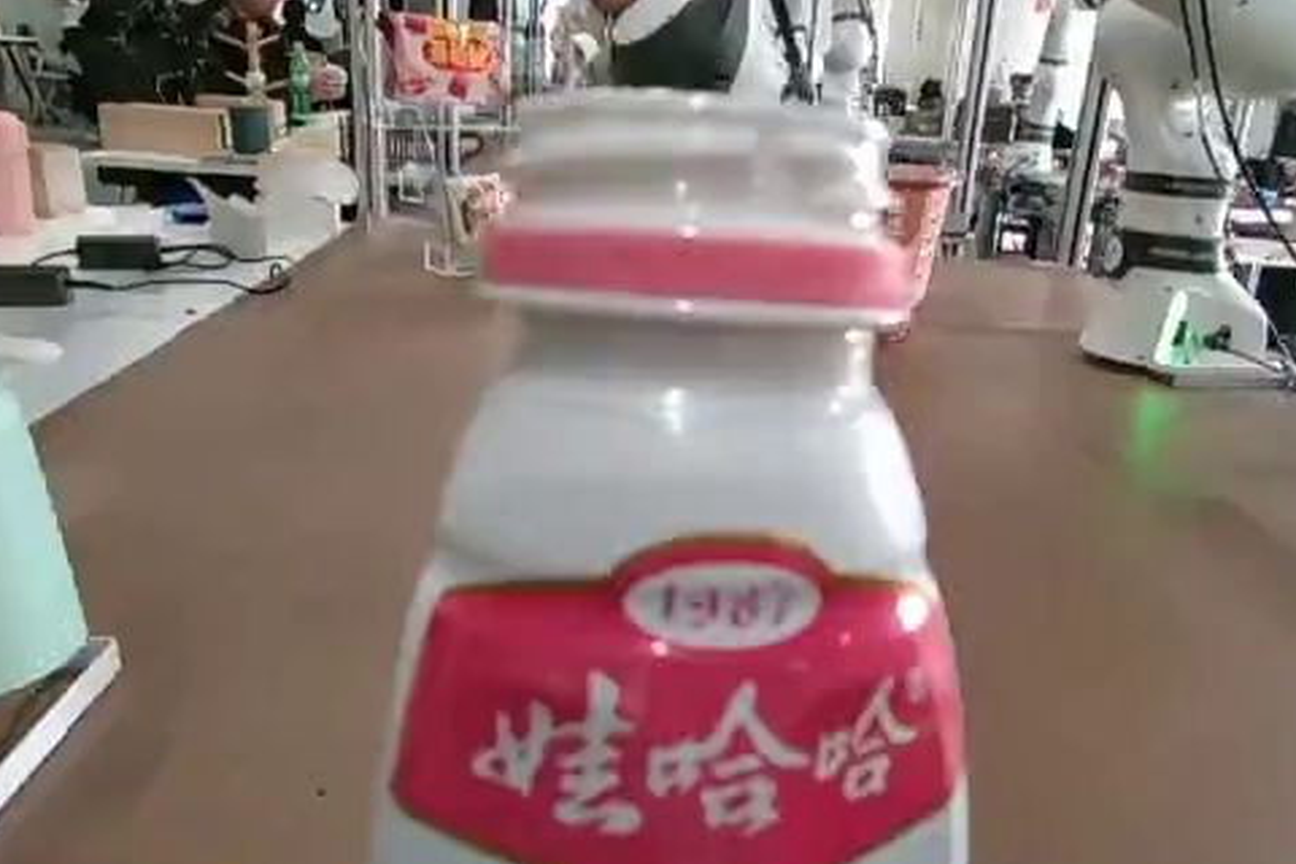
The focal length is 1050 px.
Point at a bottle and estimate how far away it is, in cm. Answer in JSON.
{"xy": [665, 746], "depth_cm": 7.6}
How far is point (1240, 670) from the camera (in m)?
0.545
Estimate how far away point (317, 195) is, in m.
1.519
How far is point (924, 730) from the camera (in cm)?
8.7
